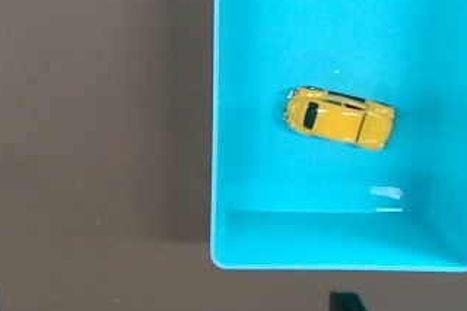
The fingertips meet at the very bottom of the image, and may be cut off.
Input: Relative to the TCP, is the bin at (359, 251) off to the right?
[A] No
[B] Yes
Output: B
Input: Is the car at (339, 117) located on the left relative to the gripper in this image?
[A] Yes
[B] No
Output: B
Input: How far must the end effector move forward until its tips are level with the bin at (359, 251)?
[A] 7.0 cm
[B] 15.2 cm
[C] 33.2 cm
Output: C
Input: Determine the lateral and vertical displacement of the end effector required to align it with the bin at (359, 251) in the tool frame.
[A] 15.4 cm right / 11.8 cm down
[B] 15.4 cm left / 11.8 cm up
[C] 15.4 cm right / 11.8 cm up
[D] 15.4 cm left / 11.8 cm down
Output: A
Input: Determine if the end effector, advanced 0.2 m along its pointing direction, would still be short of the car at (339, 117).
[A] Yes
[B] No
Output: A
